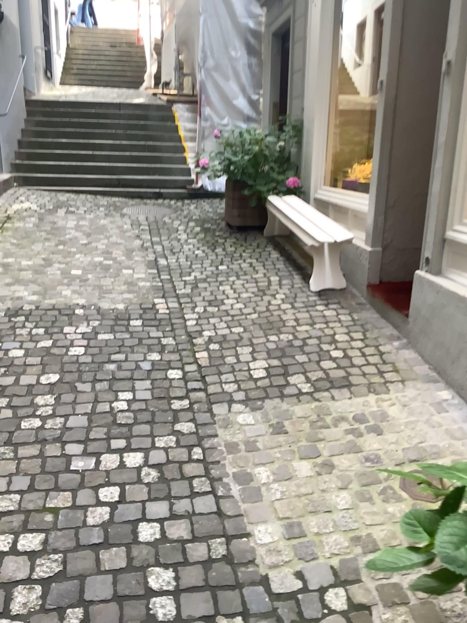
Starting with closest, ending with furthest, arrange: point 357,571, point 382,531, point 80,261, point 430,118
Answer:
point 357,571
point 382,531
point 430,118
point 80,261

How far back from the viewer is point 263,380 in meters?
3.03

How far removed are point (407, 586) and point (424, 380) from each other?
5.90 feet

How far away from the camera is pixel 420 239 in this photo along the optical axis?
393 centimetres

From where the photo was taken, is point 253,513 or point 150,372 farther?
point 150,372

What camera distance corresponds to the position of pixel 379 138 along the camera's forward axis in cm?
395

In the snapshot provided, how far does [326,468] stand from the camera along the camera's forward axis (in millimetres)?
2318

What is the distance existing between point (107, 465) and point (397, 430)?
1345mm

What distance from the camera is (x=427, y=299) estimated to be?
10.1 feet

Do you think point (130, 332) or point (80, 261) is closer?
point (130, 332)

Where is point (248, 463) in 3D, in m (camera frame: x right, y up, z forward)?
(0.07, -0.67, 2.38)

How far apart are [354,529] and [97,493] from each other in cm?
100

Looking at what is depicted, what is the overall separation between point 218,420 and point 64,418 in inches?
29.5

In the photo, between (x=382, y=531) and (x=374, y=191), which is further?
(x=374, y=191)

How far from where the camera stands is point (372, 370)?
3078 mm

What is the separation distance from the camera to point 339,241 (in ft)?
14.3

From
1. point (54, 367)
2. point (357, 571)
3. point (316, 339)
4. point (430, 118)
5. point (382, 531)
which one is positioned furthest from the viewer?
point (430, 118)

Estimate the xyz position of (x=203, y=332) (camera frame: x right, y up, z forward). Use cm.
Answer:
(-20, -14, 361)

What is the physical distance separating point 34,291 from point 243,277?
1705 mm

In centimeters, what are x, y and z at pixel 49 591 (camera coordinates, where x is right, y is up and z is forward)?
(-58, -89, 170)

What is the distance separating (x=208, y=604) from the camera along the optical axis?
1.71 m

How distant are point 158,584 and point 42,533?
1.56 feet

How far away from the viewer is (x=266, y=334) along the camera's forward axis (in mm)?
3548
